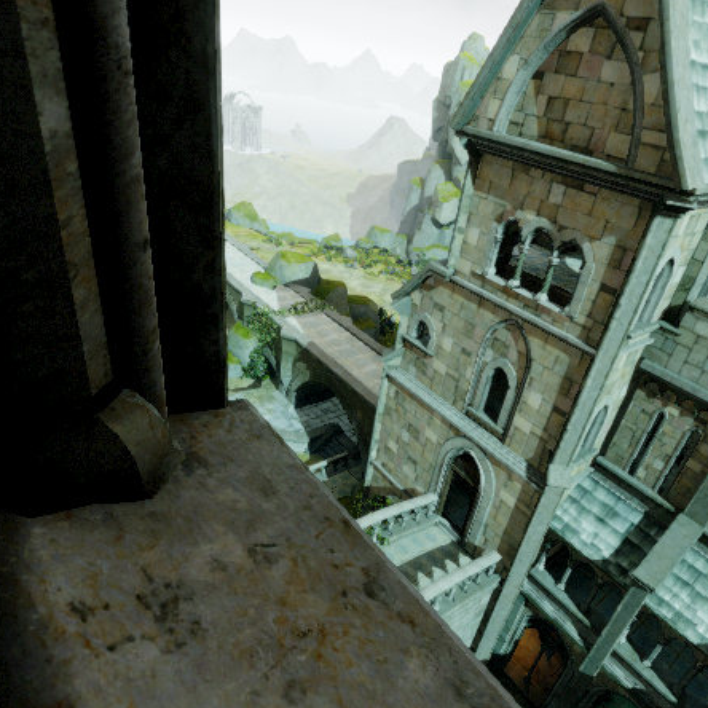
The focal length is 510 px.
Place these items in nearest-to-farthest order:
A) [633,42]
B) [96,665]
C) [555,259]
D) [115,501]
1. [96,665]
2. [115,501]
3. [633,42]
4. [555,259]

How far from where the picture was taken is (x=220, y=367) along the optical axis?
4.60 feet

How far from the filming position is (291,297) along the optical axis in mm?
35374

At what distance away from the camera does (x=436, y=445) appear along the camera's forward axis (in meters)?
18.2

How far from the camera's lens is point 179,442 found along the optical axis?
4.20 ft

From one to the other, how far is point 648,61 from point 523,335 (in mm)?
6869

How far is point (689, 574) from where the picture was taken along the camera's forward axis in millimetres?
13522

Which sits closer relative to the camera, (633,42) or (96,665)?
(96,665)

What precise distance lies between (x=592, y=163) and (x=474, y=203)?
397cm

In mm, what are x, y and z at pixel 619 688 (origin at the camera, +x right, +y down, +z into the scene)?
(8552, 10772, 15345)

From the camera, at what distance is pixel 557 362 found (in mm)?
13623

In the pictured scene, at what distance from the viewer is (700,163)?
9.97 m

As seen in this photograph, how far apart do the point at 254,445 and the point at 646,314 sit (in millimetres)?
14205

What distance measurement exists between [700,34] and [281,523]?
44.9 ft

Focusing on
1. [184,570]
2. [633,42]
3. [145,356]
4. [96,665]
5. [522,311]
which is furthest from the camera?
[522,311]

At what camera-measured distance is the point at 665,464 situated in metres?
14.1

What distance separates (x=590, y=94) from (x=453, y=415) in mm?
9933

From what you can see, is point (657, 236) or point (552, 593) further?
point (552, 593)

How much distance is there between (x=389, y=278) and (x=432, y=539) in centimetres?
3830

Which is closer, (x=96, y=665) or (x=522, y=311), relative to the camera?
(x=96, y=665)

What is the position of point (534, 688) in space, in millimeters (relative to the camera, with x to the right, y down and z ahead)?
(7129, 13172, 18979)

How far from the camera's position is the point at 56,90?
0.82 metres

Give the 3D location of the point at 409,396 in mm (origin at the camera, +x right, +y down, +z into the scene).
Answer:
(2074, 1604, 18828)
